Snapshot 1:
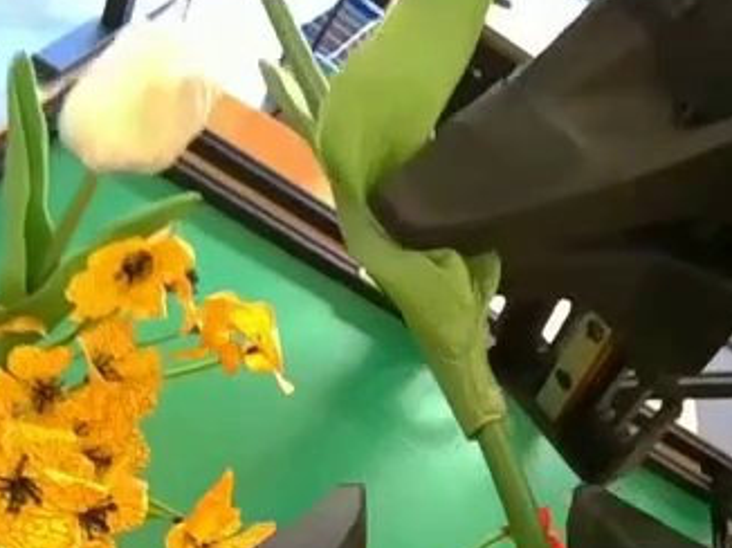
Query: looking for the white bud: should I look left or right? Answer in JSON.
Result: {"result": "left"}
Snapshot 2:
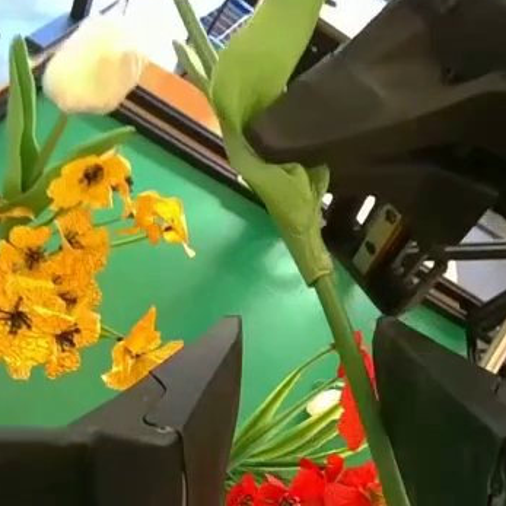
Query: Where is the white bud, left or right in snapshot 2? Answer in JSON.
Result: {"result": "left"}
